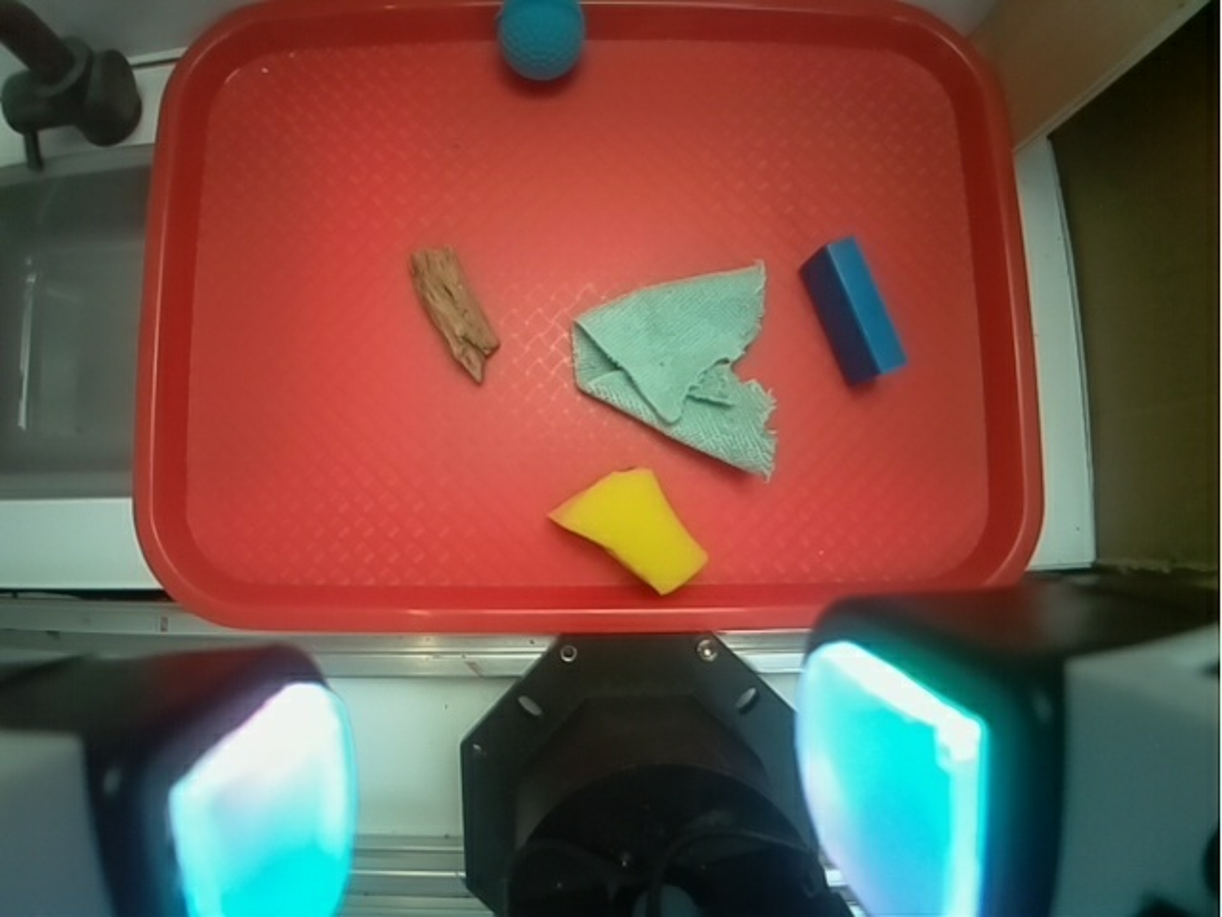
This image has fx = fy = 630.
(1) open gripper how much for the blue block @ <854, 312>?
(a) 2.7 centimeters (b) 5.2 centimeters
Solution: (a) 2.7 centimeters
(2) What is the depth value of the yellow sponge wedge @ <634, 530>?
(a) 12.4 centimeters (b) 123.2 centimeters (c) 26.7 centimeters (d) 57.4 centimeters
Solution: (c) 26.7 centimeters
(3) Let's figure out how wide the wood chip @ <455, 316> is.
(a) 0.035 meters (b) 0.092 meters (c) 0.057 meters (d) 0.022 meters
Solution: (d) 0.022 meters
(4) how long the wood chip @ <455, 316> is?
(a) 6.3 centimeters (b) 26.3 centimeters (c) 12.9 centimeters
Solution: (a) 6.3 centimeters
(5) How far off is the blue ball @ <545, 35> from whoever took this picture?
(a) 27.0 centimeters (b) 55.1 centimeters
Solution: (a) 27.0 centimeters
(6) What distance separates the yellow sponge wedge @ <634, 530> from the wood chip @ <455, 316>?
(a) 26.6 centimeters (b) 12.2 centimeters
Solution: (b) 12.2 centimeters
